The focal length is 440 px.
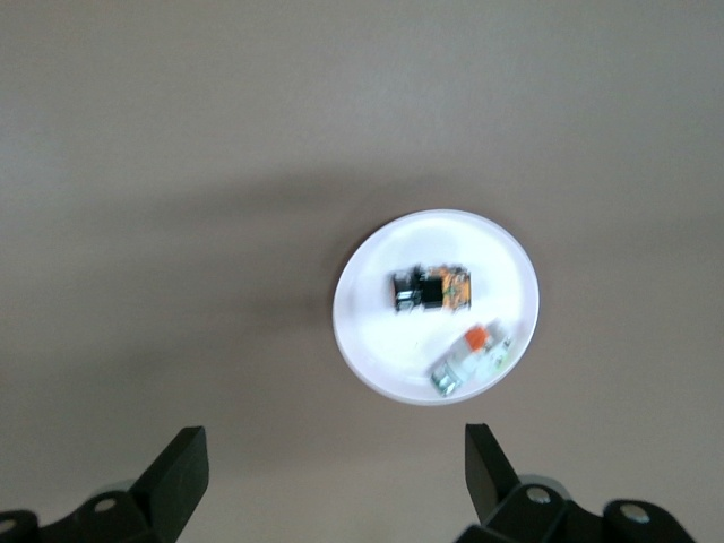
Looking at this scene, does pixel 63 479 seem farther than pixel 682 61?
Yes

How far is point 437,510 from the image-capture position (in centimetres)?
47.9

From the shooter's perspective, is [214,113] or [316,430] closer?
[214,113]

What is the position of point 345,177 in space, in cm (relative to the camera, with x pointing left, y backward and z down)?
(1.6, -37.5, -8.2)

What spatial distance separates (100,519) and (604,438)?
491 millimetres

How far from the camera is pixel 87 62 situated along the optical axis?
34.3 cm

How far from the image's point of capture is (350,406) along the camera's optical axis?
438mm

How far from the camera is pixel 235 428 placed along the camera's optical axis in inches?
17.40

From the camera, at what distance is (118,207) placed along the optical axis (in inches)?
14.81

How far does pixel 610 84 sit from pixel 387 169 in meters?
0.196

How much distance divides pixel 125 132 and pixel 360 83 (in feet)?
0.651

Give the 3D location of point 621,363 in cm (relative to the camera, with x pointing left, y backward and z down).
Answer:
(-25.6, -43.3, 9.0)

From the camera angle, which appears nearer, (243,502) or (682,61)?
(682,61)

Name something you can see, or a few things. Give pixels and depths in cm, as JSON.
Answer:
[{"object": "white plate", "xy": [385, 339], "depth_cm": 41.5}]

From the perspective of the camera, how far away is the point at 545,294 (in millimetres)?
410

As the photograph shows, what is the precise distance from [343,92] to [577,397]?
1.217ft

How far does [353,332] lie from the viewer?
408 mm

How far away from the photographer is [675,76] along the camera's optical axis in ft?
1.172
